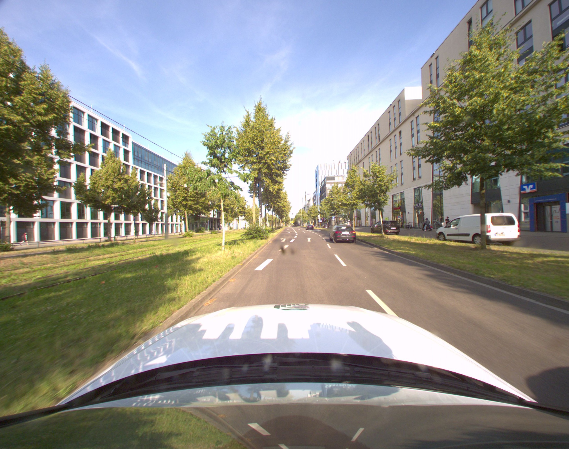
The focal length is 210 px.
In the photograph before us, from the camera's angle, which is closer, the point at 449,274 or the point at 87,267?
the point at 449,274

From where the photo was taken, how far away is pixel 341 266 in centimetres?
770

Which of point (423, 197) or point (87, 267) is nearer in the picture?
point (87, 267)

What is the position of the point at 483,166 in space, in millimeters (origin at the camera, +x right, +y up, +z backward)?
(7364, 2126, -8042)

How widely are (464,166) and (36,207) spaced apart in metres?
34.5

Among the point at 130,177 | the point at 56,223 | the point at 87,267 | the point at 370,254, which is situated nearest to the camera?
the point at 87,267

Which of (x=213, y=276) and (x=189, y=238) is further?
(x=189, y=238)

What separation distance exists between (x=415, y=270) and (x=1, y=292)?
1114cm

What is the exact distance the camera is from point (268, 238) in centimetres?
2074

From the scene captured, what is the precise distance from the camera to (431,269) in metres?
6.92

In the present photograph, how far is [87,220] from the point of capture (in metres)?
39.7

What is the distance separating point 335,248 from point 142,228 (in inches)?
2282

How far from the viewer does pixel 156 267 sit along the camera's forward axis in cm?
760

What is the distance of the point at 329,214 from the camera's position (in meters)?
50.3

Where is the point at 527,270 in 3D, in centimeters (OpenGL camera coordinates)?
(649, -127, -578)

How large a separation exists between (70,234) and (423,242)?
51.6 meters

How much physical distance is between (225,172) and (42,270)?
311 inches

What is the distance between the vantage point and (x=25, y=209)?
66.4 feet

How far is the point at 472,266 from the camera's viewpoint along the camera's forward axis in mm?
6416

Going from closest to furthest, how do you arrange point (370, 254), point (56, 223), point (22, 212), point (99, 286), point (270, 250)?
point (99, 286)
point (370, 254)
point (270, 250)
point (22, 212)
point (56, 223)

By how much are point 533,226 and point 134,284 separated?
94.9 feet

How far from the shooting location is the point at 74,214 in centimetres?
3720

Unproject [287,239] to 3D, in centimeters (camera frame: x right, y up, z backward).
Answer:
(-12, -164, -2112)
